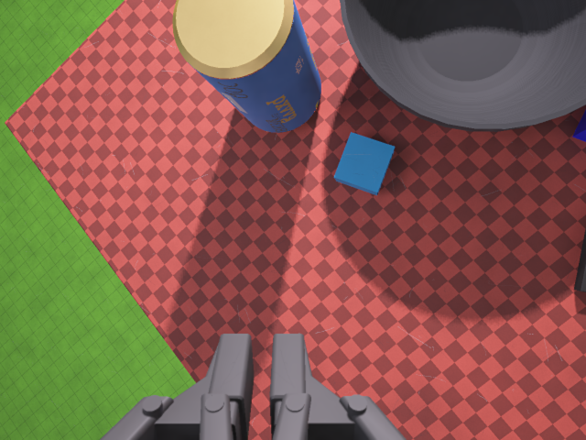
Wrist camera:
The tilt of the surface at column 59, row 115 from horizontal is 0°.
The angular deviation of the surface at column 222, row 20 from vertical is 90°.
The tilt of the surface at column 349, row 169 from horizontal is 0°.
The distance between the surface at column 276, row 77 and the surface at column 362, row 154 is 9.3 cm.
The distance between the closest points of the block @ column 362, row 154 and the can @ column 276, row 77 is 3.6 cm.
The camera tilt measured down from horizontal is 79°.
